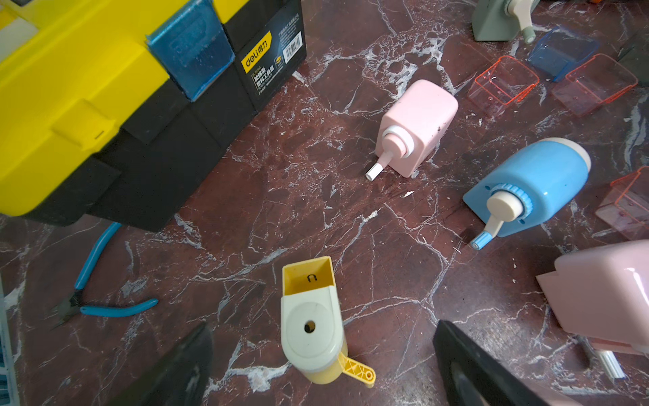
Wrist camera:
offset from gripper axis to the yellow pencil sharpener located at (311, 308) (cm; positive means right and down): (-1.0, 6.0)
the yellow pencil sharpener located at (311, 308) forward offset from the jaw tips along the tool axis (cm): 5.9
